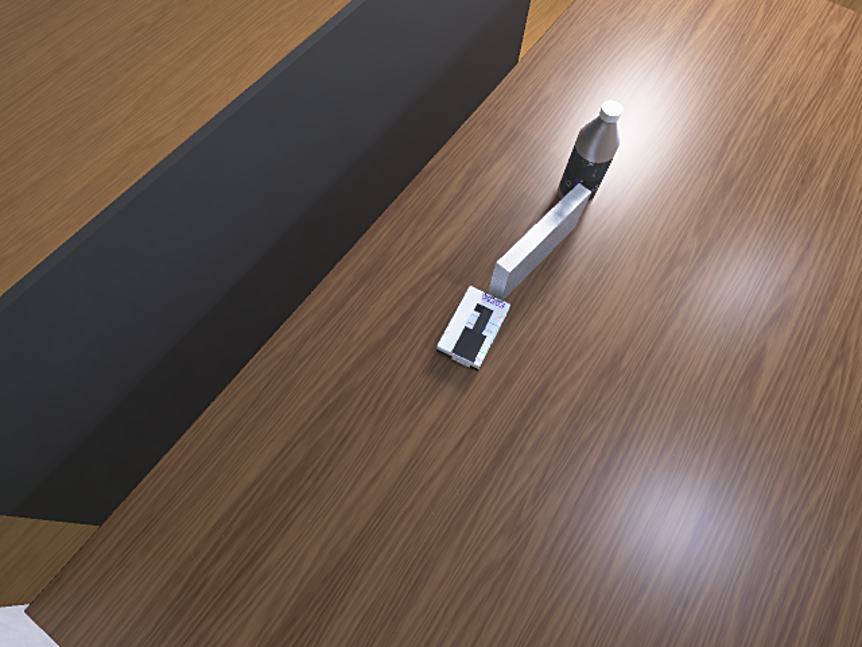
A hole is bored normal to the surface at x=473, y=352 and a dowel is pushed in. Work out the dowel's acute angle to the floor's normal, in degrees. Approx. 1 deg
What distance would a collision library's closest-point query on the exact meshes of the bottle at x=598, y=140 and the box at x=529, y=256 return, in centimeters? Approx. 3.3 cm
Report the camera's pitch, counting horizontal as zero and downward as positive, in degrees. Approx. 66 deg
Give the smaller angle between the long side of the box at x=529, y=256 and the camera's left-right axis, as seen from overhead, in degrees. Approx. 47 deg
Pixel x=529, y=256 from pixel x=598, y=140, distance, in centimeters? Approx. 20.4 cm
